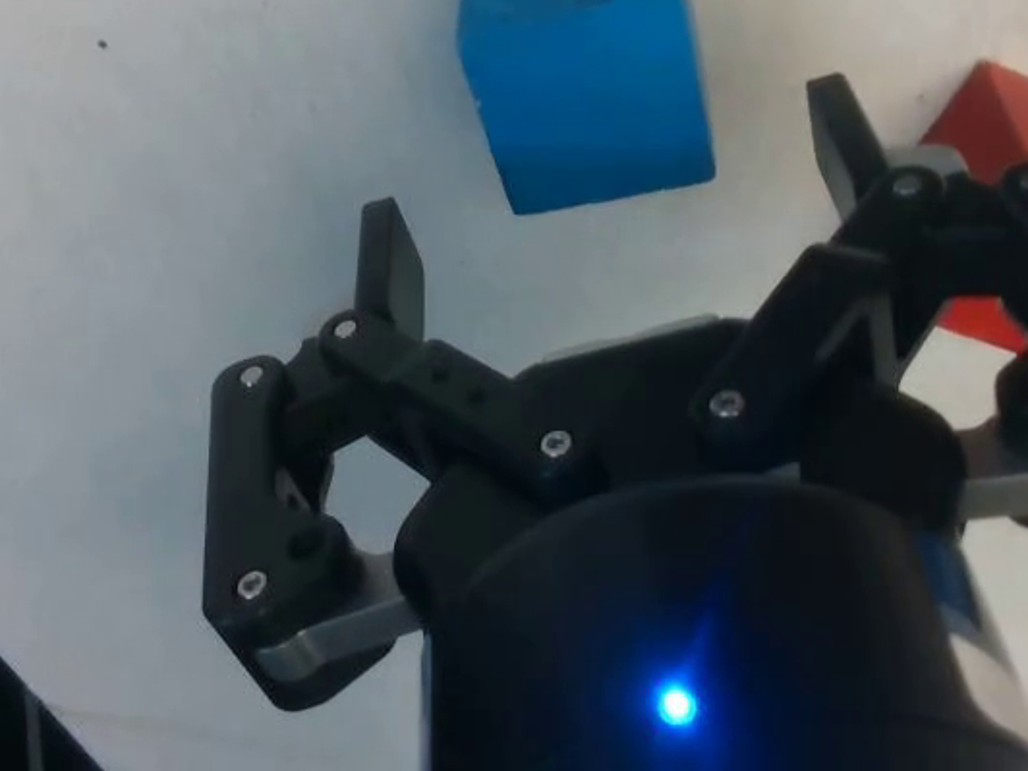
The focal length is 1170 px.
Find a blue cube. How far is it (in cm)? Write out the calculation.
Pixel: (578, 41)
Edge pixels: (466, 75), (692, 33)
Size in pixels = √((692 − 466)² + (75 − 33)²) = 230 px
Real size ≈ 4.8 cm
Distance = focal length × real size ÷ size in pixels = 1170 × 4.8 ÷ 230 = 24.4 cm
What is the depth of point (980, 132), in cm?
28.8
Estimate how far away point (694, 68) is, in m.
0.247
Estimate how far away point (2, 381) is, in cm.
40.3
